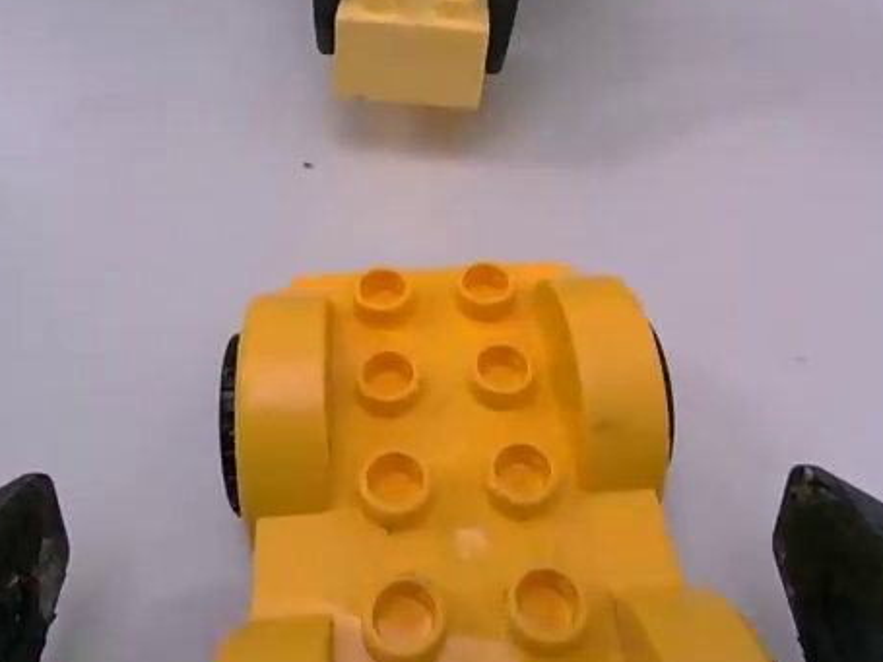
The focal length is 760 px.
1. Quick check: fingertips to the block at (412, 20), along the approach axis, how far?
Around 9.2 cm forward.
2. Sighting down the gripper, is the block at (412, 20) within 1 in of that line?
No.
